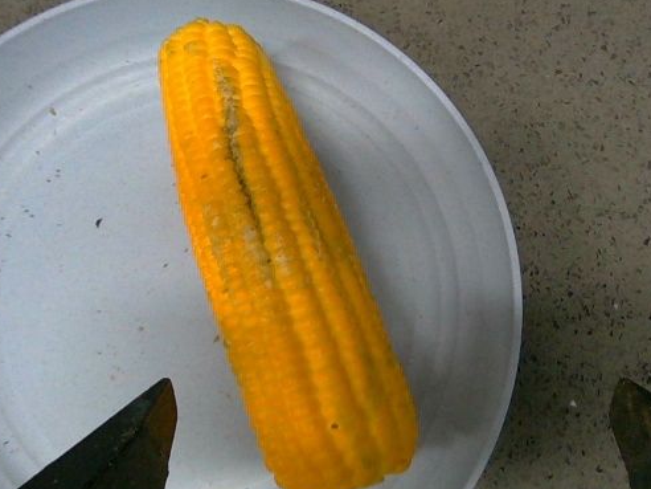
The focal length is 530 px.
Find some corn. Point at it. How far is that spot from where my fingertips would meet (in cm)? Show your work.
Where the fingertips would meet: pixel (381, 392), depth ≈ 10.0 cm
Corn: pixel (281, 255), depth ≈ 14.5 cm
Ahead = object depth - fingertip depth = 14.5 - 10.0 = 4.5 cm
Right of the fingertips ≈ -2.4 cm
Down from the fingertips ≈ -2.8 cm
Distance = sqrt(ahead^2 + right^2 + down^2) = sqrt(4.5^2 + (-2.4)^2 + (-2.8)^2) = 5.8 cm
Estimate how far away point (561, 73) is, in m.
0.22
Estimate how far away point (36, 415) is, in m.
0.19
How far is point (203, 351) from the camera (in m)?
0.19
